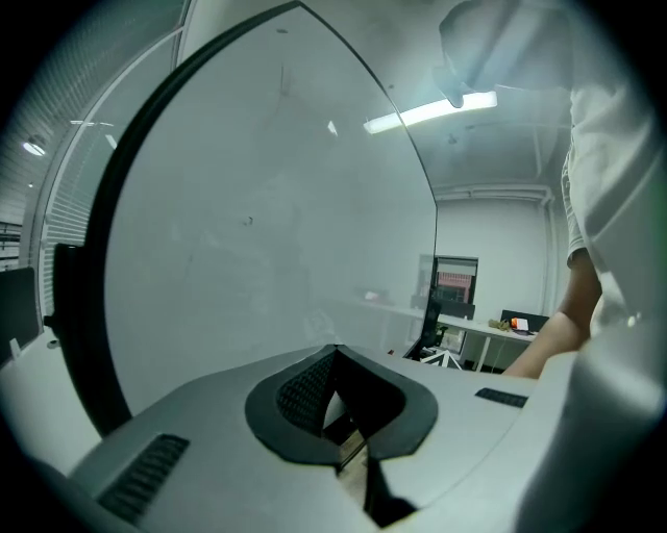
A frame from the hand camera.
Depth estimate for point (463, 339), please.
Somewhere near 2.06 m.
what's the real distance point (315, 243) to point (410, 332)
My estimate is 0.68 m.
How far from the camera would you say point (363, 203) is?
The camera is 0.25 m from point (363, 203).
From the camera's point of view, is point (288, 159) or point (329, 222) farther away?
I'd go with point (329, 222).
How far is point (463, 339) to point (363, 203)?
Around 3.10 m, point to point.
